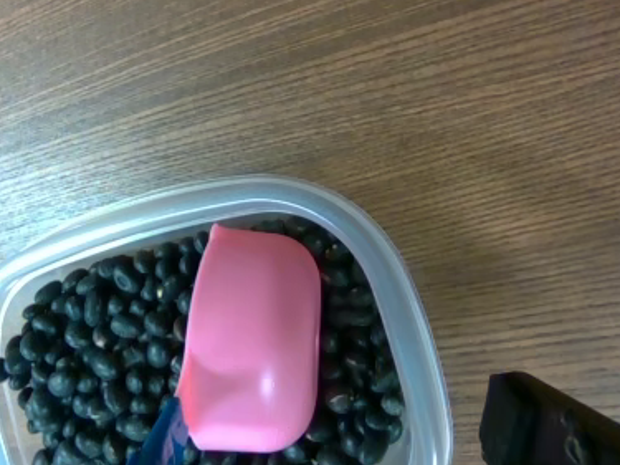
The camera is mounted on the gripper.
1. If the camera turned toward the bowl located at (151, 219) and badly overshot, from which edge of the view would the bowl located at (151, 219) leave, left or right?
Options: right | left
right
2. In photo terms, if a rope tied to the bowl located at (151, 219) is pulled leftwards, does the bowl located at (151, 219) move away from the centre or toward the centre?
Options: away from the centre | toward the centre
away from the centre
